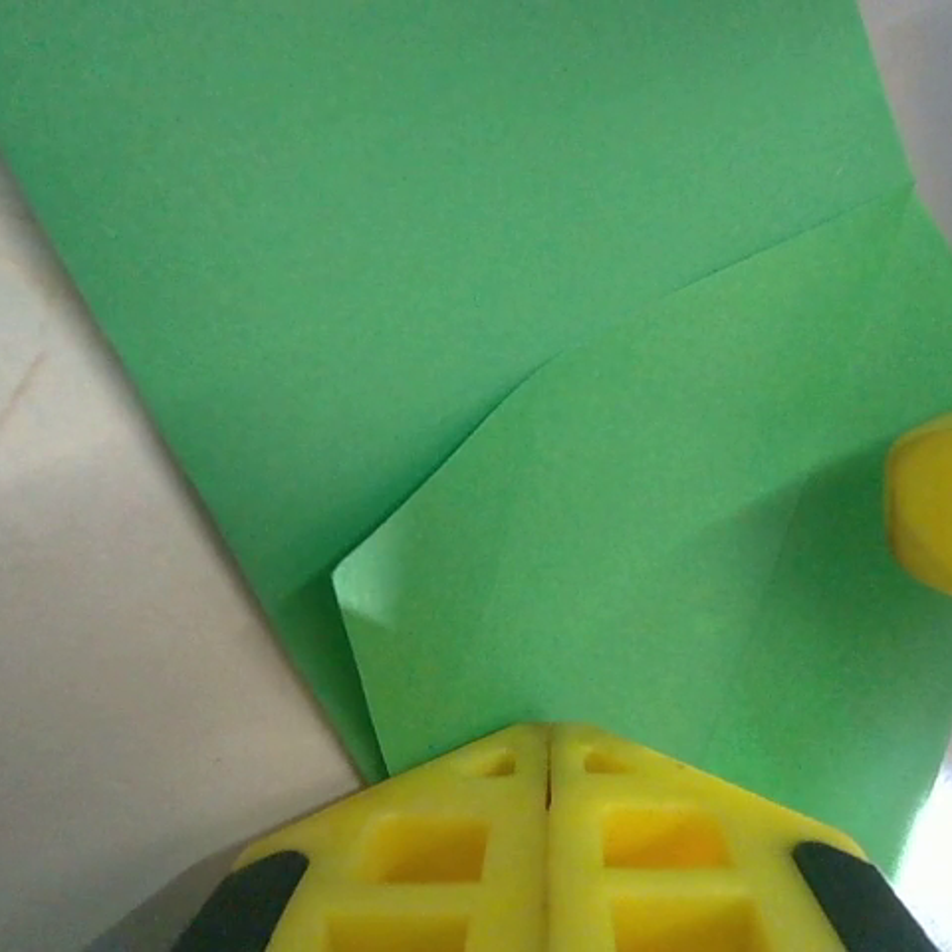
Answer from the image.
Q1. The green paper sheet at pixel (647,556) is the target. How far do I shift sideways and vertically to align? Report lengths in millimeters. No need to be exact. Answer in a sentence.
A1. Jog 12 millimeters to the right and 20 millimeters up.

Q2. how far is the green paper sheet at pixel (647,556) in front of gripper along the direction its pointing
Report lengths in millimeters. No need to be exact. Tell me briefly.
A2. 15 millimeters more.

